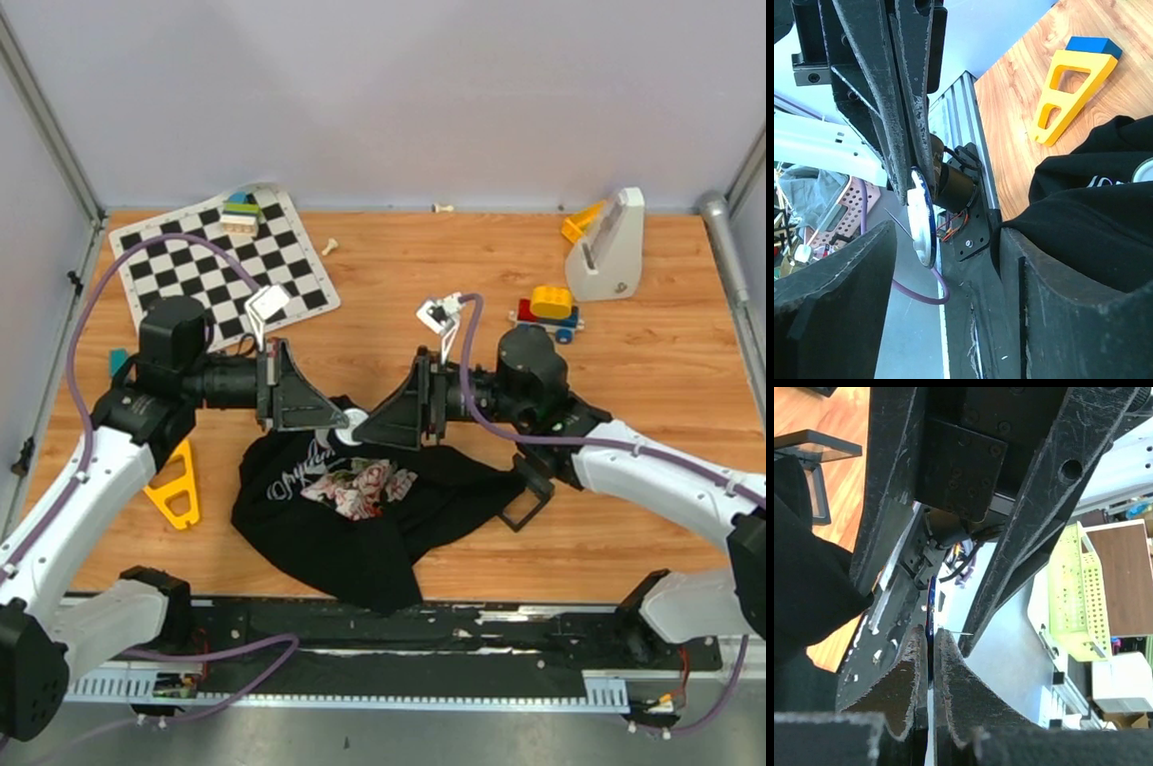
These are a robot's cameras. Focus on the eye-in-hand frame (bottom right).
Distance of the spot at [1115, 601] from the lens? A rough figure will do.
358 centimetres.
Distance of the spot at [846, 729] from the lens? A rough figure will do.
3 centimetres.
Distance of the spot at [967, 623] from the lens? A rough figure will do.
16 centimetres.
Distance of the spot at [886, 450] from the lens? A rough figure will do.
16 centimetres.
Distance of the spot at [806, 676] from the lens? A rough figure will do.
33 centimetres.
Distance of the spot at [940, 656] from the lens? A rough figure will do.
11 centimetres.
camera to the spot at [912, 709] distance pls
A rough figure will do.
7 centimetres.
